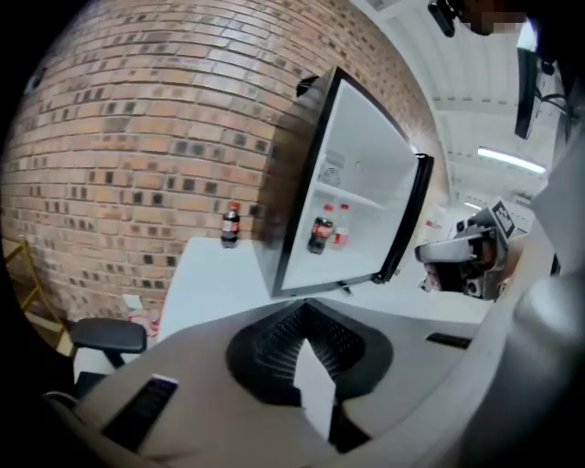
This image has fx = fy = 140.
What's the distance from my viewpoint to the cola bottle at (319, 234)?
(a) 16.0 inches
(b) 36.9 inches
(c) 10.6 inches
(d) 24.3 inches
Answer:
a
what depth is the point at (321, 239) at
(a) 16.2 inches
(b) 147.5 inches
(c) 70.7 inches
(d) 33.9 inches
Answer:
a
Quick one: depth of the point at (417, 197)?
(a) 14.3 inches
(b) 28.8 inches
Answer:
a
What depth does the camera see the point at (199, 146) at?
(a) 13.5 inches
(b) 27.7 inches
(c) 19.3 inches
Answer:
a
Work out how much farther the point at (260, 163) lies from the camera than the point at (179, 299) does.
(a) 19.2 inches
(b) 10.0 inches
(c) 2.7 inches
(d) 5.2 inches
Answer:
b
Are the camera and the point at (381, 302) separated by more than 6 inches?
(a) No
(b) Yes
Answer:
b
